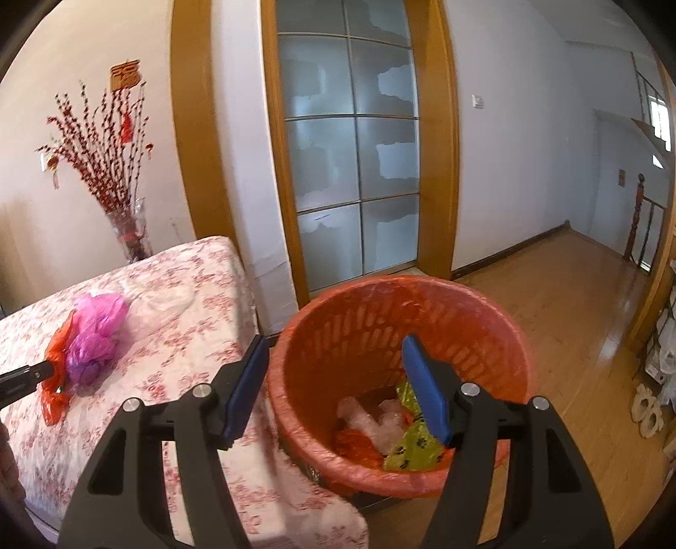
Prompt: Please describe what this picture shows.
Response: The picture shows a gripper in front of a red-orange basket holding a few crumpled plastic items, beside a table with a floral cloth, plastic bags and a vase of red-berried branches, with a frosted glass door and a wood-floored hallway behind.

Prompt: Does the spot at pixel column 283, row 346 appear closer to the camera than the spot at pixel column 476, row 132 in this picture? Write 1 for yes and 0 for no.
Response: 1

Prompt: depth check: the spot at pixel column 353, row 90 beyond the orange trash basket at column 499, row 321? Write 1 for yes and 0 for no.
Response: 1

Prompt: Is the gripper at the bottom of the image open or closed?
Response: The gripper is open, with its two fingers spread apart.

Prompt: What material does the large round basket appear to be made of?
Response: The basket appears to be made of plastic.

